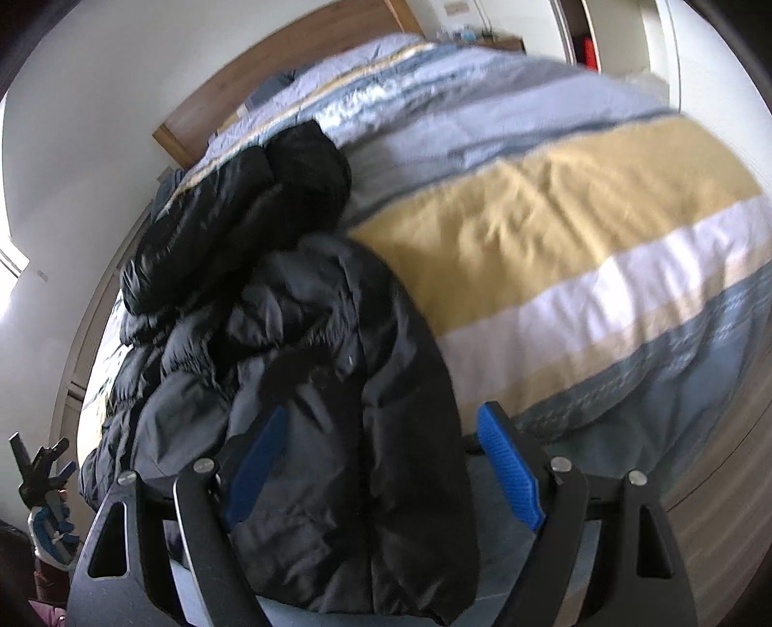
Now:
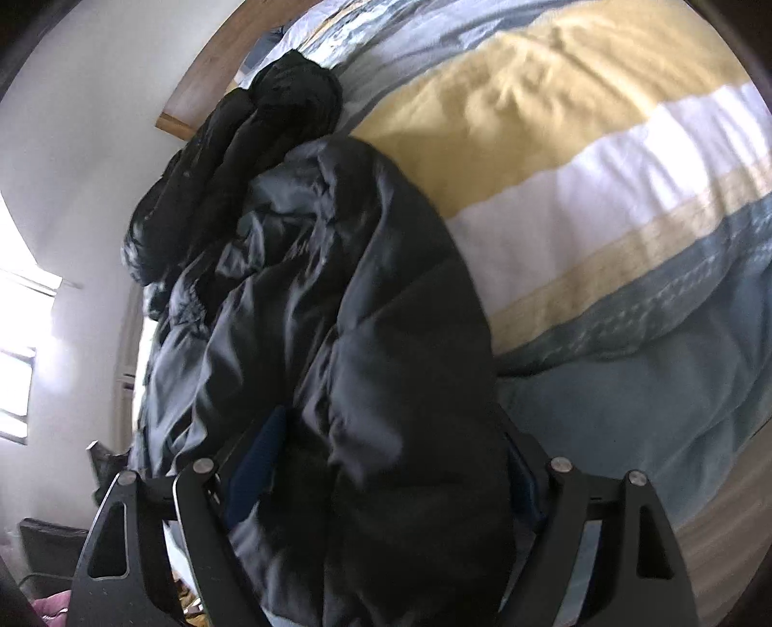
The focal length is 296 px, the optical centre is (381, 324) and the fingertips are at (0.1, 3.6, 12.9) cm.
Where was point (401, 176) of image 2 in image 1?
[406, 296]
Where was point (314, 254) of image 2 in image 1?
[335, 348]
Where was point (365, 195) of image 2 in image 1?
[382, 310]
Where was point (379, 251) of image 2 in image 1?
[400, 357]
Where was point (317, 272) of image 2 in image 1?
[339, 363]
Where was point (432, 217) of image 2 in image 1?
[429, 342]
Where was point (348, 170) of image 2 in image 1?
[370, 286]
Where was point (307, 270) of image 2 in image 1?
[328, 358]
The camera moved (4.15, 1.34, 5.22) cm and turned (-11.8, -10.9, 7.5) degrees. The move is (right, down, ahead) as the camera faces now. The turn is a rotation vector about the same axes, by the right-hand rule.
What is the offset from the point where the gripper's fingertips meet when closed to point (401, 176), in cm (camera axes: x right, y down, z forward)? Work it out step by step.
Same point in image 1: (406, 296)
Lens distortion: small
With the camera's turn undone = (406, 296) rotated by (11.8, 10.9, -7.5) degrees = (458, 223)
Parallax in x = 458 - 401 = 57 px
Pixels from centre = 458 - 381 = 77 px
Depth = (focal length · move right - pixels from centre · move ahead) / parallax = (296 · 4.15 - 77 · 5.22) / 57 = (1228.4 - 401.94) / 57 = 826.46 / 57 = 14.5 cm
Right of the camera ≈ 1.0 cm
Down from the camera ≈ -7.9 cm
Offset = (right, down, depth) - fingertips = (1.0, -7.9, 14.5) - (0.1, 3.6, 12.9) = (0.9, -11.5, 1.6) cm
Between the fingers? no
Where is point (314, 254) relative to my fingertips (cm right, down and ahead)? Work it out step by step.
Same point in image 1: (335, 348)
Lens distortion: small
With the camera's turn undone = (335, 348) rotated by (11.8, 10.9, -7.5) degrees = (391, 289)
Parallax in x = 391 - 314 = 77 px
Pixels from centre = 391 - 381 = 10 px
Depth = (focal length · move right - pixels from centre · move ahead) / parallax = (296 · 4.15 - 10 · 5.22) / 77 = (1228.4 - 52.2) / 77 = 1176.2 / 77 = 15.3 cm
Right of the camera ≈ -3.6 cm
Down from the camera ≈ -3.7 cm
Offset = (right, down, depth) - fingertips = (-3.6, -3.7, 15.3) - (0.1, 3.6, 12.9) = (-3.7, -7.3, 2.4) cm
Between the fingers? no
